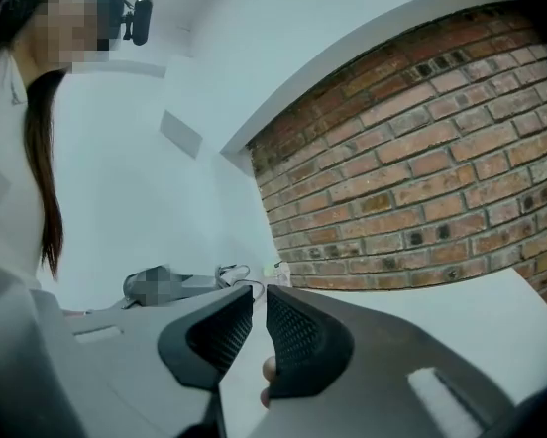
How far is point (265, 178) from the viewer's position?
2.156 ft

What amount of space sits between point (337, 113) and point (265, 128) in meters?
0.324

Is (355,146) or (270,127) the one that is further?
(270,127)

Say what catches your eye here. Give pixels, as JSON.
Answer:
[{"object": "glasses", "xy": [236, 277]}]

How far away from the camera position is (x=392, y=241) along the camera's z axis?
36.2 cm

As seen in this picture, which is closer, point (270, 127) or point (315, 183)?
point (315, 183)

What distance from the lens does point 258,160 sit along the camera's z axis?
0.668 metres

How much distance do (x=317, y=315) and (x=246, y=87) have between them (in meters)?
0.599

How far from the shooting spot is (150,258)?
0.434 meters

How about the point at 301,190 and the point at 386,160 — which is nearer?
the point at 386,160

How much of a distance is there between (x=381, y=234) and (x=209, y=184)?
0.648 meters

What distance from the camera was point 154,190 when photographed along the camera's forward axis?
0.489 m

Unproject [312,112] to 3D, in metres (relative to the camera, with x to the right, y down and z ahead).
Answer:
(0.144, -0.375, 0.456)

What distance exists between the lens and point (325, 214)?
1.610 ft

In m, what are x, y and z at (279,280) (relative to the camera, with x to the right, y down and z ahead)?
(0.022, 0.198, 0.461)

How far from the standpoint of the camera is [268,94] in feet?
1.245

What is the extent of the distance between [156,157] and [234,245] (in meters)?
0.519

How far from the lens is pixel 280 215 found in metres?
0.626
